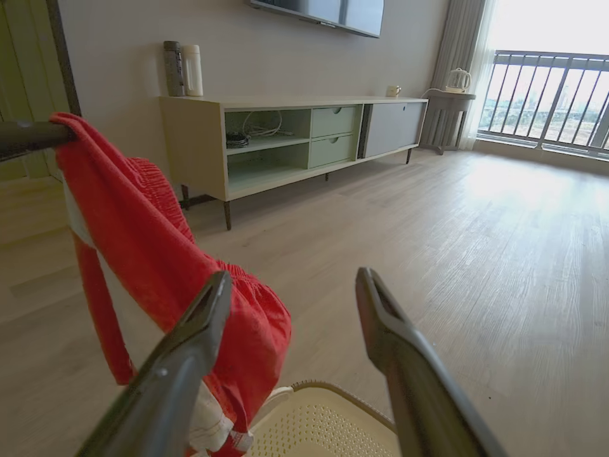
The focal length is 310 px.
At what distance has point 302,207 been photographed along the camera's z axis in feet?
5.431

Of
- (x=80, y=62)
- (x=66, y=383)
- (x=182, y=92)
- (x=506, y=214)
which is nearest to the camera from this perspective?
(x=66, y=383)

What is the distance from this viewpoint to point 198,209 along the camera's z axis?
1.570m

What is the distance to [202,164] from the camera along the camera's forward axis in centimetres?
129.6

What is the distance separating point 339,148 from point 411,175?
798 millimetres

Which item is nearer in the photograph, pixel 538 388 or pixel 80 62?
pixel 538 388

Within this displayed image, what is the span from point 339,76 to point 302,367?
2.067m

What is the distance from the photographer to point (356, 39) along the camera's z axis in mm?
2251

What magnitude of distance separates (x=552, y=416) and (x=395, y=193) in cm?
140.9

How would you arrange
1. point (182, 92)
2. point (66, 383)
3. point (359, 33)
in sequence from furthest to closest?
point (359, 33) → point (182, 92) → point (66, 383)

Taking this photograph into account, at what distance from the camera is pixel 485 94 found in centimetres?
327.0

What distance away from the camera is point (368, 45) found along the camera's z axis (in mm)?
2374

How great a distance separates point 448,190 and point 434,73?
1.909 m

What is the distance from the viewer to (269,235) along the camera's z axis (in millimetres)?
1344

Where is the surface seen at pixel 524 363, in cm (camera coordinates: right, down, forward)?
(54.7, 33.6, 78.8)

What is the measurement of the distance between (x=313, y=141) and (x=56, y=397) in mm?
1378

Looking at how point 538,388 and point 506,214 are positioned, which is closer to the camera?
point 538,388

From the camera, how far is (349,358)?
772 millimetres

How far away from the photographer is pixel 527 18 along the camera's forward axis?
309.4 centimetres

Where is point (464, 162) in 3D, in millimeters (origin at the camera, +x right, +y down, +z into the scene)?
(1416, -588, 2811)

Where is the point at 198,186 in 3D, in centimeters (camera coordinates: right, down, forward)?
(-46.6, -18.3, 135.5)

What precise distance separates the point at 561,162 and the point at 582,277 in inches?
91.88

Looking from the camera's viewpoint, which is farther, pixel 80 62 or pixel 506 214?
pixel 506 214
